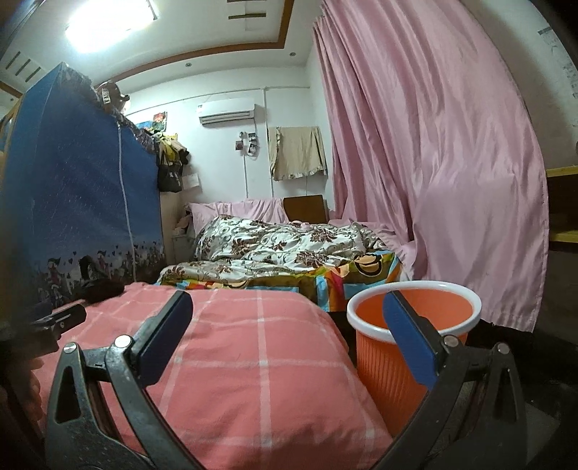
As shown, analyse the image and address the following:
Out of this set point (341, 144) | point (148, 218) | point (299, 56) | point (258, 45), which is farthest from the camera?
point (299, 56)

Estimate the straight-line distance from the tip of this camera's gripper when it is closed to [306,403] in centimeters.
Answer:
14.6

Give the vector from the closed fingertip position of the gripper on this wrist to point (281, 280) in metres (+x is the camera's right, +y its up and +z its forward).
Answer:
(-0.010, -0.161, 0.730)

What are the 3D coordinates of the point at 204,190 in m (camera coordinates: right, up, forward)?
(-1.075, 0.530, 2.839)

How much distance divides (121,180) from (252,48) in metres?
2.70

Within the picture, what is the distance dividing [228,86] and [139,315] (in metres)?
3.52

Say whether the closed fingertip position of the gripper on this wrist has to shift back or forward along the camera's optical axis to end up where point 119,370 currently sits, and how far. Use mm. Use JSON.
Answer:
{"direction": "back", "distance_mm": 83}

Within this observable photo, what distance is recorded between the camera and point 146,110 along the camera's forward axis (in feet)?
8.90

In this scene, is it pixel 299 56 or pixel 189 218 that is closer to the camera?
pixel 189 218

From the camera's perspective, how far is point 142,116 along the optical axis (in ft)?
8.87

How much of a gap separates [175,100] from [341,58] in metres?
2.66

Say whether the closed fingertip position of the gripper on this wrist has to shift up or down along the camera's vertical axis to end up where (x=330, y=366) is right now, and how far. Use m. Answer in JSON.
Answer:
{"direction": "down", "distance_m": 0.130}

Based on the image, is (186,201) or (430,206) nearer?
(430,206)

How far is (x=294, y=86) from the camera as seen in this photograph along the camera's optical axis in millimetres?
2972

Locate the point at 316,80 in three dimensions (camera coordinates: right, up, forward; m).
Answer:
(0.461, 2.099, 2.575)

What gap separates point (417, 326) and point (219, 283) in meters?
0.97

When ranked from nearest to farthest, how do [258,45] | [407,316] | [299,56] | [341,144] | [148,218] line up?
[407,316] < [148,218] < [341,144] < [258,45] < [299,56]

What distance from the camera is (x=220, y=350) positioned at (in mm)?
245

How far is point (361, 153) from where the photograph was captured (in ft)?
4.90

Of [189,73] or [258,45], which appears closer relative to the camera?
[258,45]

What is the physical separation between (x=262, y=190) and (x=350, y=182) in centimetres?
143.0

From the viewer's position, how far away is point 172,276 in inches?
37.33

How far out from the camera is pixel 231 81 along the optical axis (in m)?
2.86

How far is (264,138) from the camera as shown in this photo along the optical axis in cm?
292.0

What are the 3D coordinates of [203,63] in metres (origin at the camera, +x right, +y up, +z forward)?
(-1.257, 2.613, 2.579)

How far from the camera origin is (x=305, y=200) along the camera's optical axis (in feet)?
9.61

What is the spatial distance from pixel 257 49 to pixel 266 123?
4.080 feet
